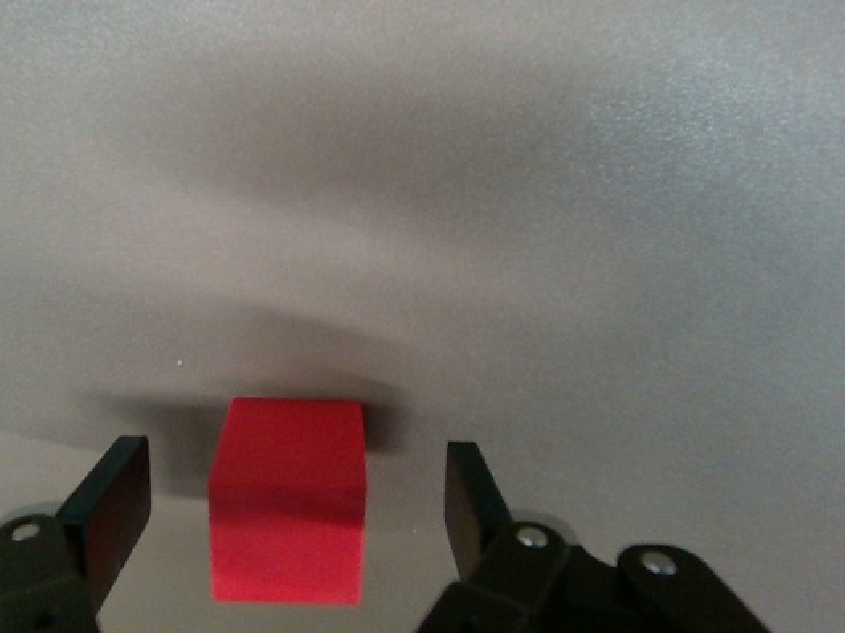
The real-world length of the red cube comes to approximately 5 cm.
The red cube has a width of 3 cm.
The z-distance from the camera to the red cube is 13 cm.
